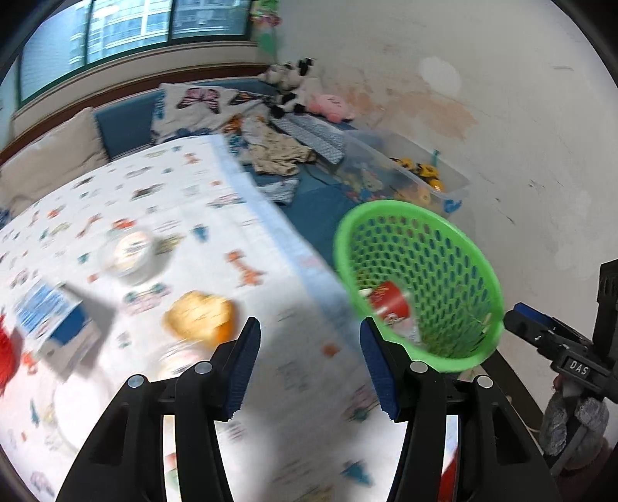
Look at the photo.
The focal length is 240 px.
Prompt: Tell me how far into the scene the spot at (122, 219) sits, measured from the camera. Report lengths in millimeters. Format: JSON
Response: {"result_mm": 248}

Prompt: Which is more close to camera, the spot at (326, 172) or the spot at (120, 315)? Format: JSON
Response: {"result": "spot at (120, 315)"}

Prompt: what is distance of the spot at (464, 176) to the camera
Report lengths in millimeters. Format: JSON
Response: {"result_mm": 709}

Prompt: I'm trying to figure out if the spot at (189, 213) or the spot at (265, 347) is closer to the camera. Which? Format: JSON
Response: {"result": "spot at (265, 347)"}

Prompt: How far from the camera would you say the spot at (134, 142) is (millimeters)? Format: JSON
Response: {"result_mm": 783}

